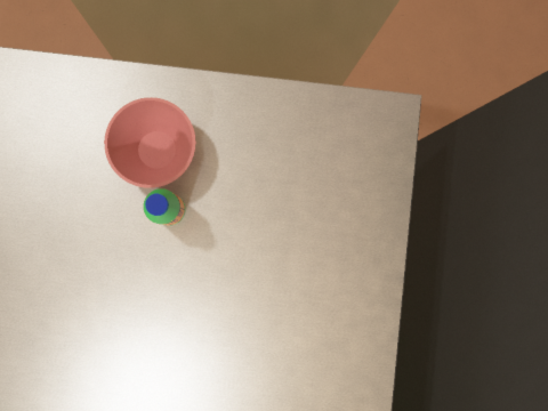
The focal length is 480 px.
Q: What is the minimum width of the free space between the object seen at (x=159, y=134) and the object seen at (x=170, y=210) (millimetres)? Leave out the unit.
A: 6
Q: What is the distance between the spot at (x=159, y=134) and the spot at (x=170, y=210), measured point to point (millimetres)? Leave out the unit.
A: 167
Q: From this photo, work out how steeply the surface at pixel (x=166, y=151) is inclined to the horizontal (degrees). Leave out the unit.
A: 0
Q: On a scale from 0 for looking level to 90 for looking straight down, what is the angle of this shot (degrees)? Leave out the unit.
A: 85
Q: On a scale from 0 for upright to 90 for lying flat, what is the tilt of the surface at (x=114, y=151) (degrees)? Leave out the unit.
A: 24
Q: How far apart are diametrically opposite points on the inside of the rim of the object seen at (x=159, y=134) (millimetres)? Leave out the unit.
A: 127
